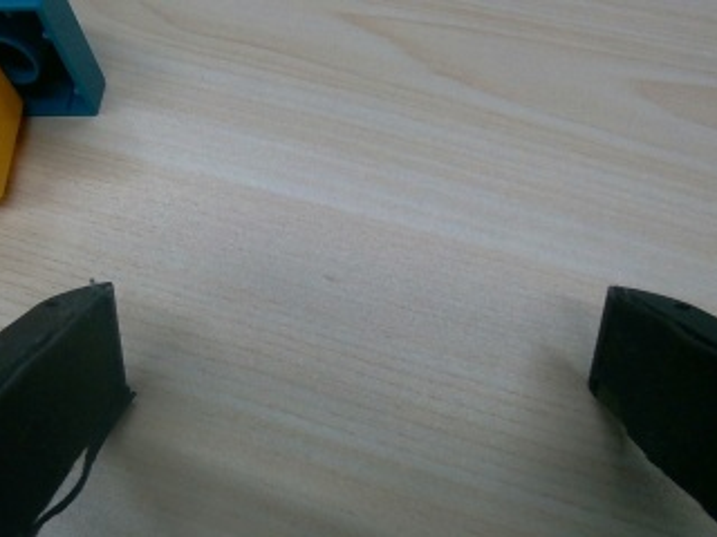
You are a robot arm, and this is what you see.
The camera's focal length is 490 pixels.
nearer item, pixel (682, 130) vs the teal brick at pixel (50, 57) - the teal brick at pixel (50, 57)
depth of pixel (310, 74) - 13.6 cm
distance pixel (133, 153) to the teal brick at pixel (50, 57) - 3.0 cm
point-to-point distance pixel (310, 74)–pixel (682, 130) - 10.0 cm
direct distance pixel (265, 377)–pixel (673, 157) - 11.6 cm
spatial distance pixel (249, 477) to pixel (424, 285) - 5.3 cm
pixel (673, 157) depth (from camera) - 13.1 cm
